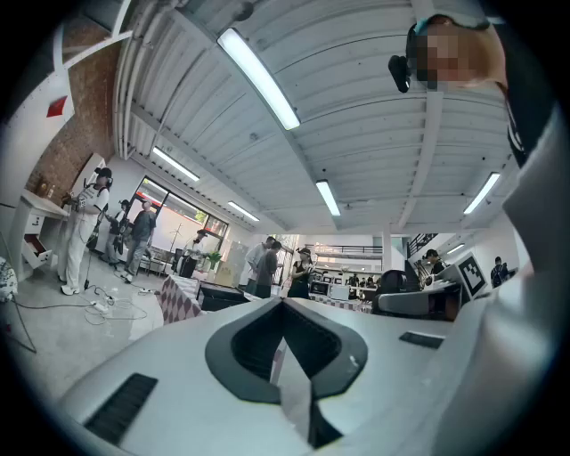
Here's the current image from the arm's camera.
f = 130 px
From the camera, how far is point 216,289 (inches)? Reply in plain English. Along the camera's viewing axis, point 216,289 is 26 in out.
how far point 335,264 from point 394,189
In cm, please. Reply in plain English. Point 394,189 lies at a distance from point 335,264 of about 293 cm.
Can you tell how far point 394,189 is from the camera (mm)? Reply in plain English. From where the picture was taken, point 394,189 is about 2323 mm away.
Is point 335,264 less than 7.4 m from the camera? Yes
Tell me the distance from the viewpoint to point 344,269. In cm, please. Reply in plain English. Point 344,269 appears at a camera distance of 231 cm.
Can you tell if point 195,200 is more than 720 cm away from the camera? No
